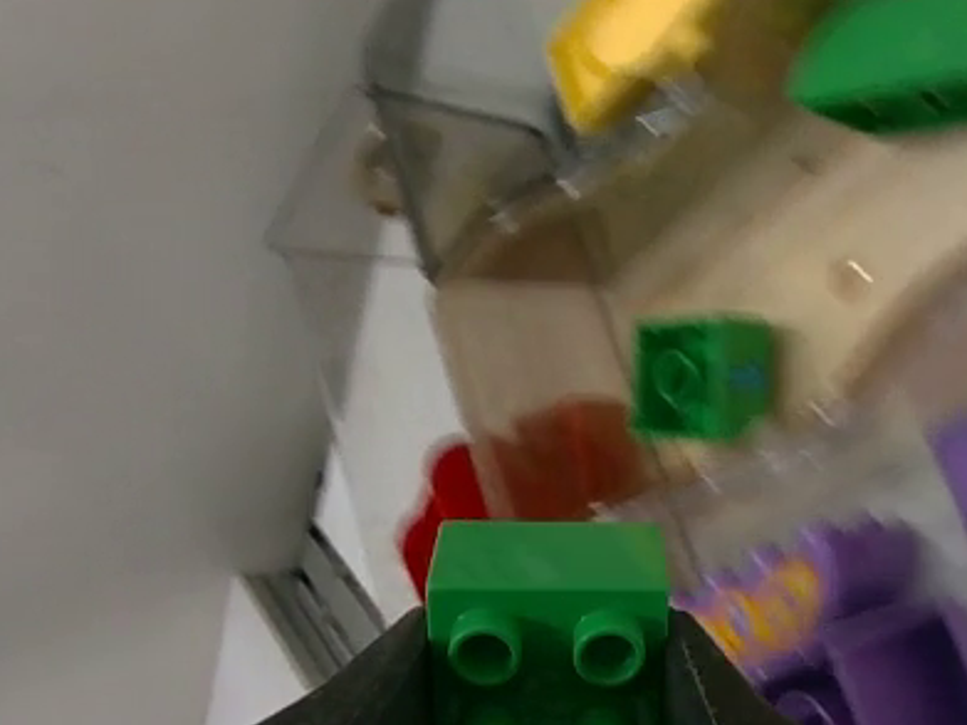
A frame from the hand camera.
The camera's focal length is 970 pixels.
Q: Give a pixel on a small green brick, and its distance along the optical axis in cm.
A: (545,600), 12.3 centimetres
